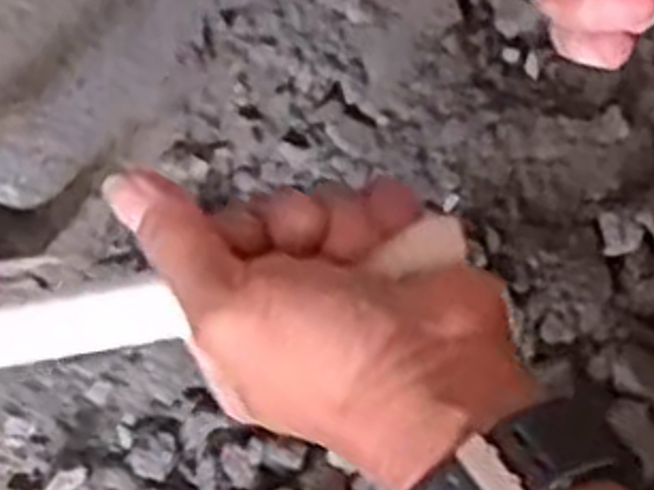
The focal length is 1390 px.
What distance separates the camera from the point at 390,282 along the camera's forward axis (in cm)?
40.3

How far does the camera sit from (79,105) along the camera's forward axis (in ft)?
1.84

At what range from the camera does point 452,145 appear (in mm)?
734

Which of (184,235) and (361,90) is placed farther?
(361,90)

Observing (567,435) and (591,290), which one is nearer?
(567,435)

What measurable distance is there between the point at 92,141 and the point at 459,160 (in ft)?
0.72

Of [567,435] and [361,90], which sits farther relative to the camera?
[361,90]

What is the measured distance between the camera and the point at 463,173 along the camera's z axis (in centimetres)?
72.7

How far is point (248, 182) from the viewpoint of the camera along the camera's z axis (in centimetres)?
70.3

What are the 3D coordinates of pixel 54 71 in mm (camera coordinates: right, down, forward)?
(-102, -65, 523)

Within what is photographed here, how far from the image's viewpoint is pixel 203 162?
0.69 metres

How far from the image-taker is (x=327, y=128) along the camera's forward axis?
712 millimetres

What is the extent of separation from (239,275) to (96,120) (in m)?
0.22

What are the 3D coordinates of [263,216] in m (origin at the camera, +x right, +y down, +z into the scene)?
(-0.019, -0.008, 0.411)

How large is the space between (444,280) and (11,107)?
19.8 centimetres

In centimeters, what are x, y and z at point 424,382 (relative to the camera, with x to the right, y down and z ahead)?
(2.6, 3.6, 36.8)

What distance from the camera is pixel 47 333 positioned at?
417 mm

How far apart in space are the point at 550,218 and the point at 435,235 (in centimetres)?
34.3

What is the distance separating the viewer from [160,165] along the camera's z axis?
68.3cm

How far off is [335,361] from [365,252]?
4.3 centimetres

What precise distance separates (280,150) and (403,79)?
7.7cm
